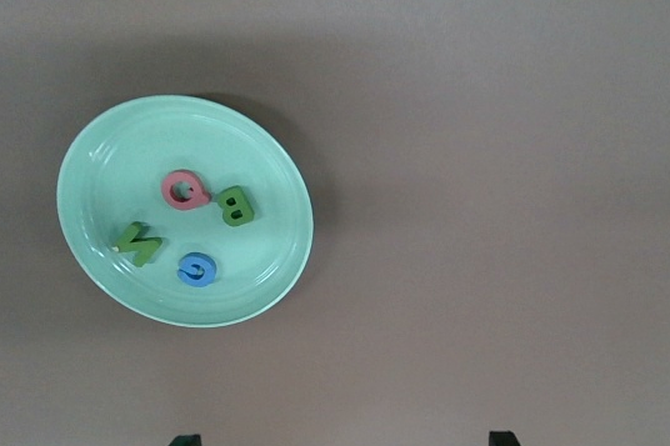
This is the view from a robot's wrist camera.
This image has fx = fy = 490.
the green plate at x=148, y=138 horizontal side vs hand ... Left.
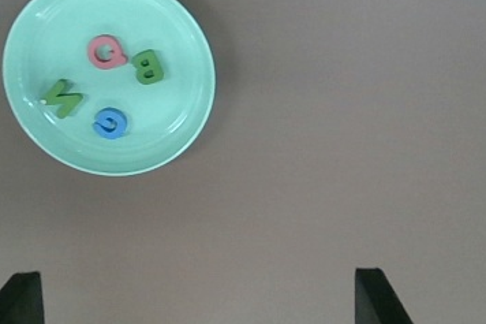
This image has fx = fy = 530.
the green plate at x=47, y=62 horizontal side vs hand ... Left.
